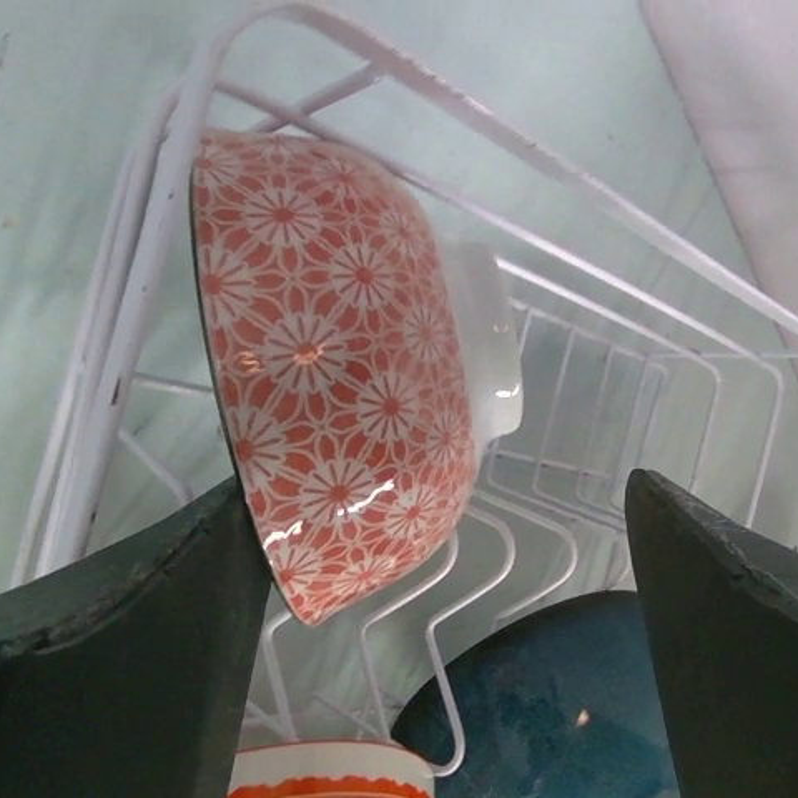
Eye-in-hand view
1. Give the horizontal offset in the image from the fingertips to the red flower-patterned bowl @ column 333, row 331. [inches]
left: 0.8 inches
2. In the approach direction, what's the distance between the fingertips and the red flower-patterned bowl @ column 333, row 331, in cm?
roughly 0.9 centimeters
